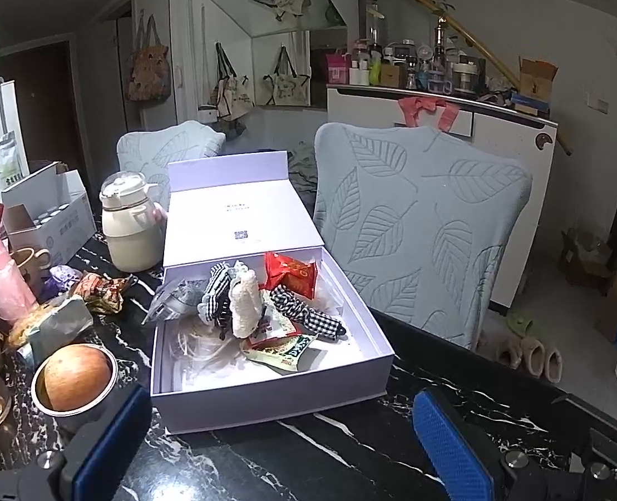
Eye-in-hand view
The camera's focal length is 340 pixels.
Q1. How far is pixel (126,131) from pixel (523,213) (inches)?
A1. about 124 in

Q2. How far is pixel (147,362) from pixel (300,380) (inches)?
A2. about 8 in

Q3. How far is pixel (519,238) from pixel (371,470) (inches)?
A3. about 60 in

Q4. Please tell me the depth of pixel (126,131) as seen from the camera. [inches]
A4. about 108 in

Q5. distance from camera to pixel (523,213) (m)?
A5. about 1.35 m

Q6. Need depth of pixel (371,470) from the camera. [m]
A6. about 0.24 m

